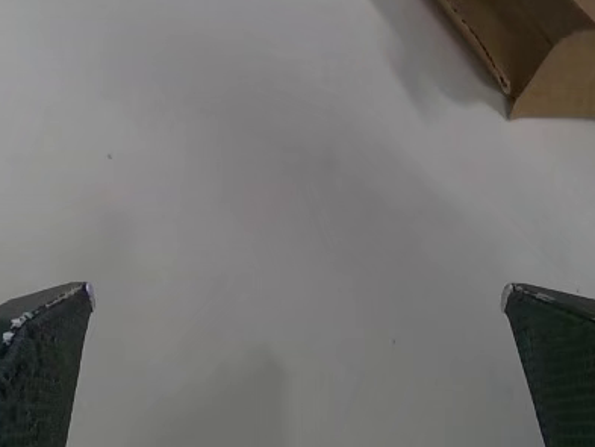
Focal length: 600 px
1. What's the camera's distance to the spot at pixel (161, 152), in millimeters? No need to be exact. Don't use digits.
one hundred thirty-five millimetres
2. How far off is the spot at pixel (462, 38) from whoever took this picture, in millimeters? No need to be exact. Don't use digits.
one hundred eighty-nine millimetres
3. how much further is the spot at pixel (267, 11) than the spot at pixel (47, 238) from the cam
Measure in millimeters. No need to be exact. Don't use digits.
forty-six millimetres
4. I want to know how far the spot at pixel (162, 414) is from the camera. Measure in millimeters. No need to be exact. Don't use digits.
one hundred six millimetres
5. I'd like the distance from the camera to the spot at pixel (550, 393). Measure in millimeters. No need to be exact. Don't use digits.
ninety-one millimetres
6. Along the viewing direction, how far away is the spot at pixel (220, 428), in millimeters? No need to be exact. Don't use digits.
one hundred ten millimetres
7. Checking: how far is the spot at pixel (267, 11) from the spot at pixel (161, 152), in millimeters? No need to be exact. Don't use digits.
fifty-five millimetres
